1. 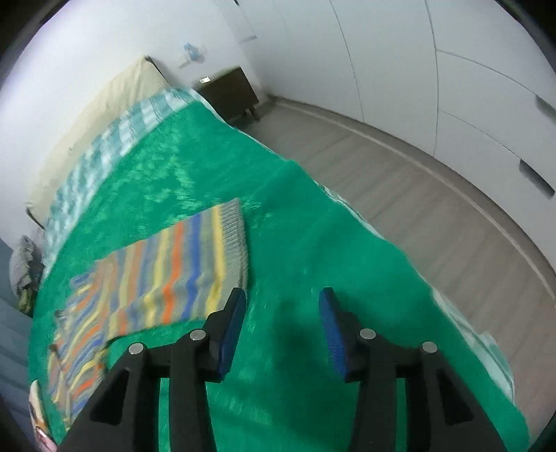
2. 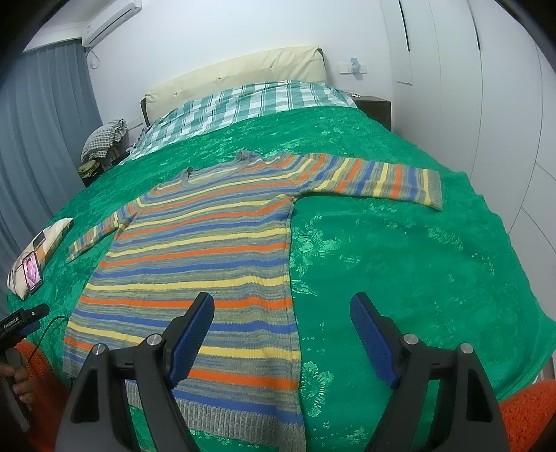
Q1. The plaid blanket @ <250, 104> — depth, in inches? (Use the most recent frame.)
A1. 45.7

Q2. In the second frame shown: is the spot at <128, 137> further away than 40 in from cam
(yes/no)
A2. yes

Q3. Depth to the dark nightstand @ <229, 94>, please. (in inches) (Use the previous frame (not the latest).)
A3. 43.9

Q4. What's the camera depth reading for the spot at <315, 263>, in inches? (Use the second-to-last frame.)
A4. 5.6

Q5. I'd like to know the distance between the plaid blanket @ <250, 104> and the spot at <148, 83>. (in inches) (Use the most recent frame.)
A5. 51.4

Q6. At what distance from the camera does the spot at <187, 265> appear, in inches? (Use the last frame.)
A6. 10.0

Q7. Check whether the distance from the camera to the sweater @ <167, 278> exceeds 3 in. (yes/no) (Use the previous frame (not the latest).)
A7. yes

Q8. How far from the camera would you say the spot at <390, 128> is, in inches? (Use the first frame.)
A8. 27.6

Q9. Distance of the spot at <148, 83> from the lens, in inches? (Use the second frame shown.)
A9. 53.5

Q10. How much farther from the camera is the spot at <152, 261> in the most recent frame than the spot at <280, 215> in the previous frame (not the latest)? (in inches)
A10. 4.0

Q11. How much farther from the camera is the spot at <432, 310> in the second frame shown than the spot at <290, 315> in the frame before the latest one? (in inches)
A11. 0.9

